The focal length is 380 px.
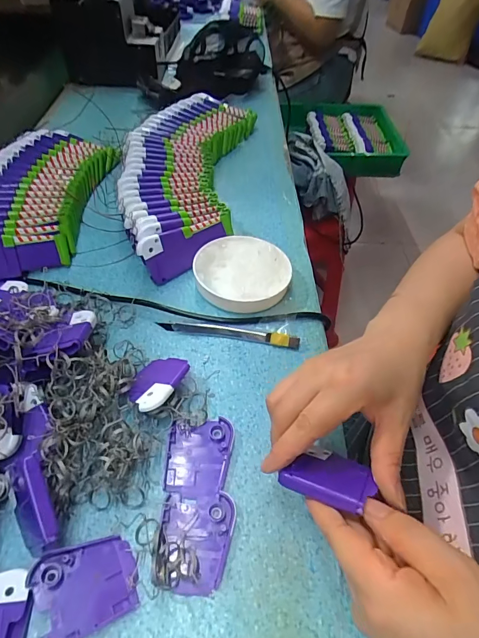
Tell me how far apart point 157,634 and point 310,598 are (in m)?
0.10

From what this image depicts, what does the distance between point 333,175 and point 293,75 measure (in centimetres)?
63.9

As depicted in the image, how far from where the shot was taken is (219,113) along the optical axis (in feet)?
2.11

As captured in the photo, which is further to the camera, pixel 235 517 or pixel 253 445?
pixel 253 445

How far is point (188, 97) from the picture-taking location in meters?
0.65

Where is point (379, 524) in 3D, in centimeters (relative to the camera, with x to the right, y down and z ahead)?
(8.2, 12.0, 22.2)

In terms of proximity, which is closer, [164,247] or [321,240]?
[164,247]

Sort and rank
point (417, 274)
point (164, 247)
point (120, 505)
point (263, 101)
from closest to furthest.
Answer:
point (120, 505) → point (417, 274) → point (164, 247) → point (263, 101)

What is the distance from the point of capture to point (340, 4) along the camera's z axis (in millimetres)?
1097

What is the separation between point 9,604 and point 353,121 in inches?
57.67

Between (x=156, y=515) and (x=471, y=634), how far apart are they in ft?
0.65

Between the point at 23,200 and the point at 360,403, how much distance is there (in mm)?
432

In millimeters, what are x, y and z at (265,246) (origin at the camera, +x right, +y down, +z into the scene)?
(30, -84, 440)

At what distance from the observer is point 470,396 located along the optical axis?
25.1cm

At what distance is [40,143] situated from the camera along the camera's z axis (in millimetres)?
539

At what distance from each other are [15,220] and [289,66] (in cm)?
133.7

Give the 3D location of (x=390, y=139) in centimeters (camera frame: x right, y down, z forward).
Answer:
(49.0, -58.4, 122.8)

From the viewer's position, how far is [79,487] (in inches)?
11.19

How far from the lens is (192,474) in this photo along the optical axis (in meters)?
0.30

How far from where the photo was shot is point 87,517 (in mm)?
277

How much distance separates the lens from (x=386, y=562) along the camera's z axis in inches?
7.95

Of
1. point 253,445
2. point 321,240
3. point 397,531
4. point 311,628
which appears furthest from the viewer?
point 321,240

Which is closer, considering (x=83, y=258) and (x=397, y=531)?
(x=397, y=531)
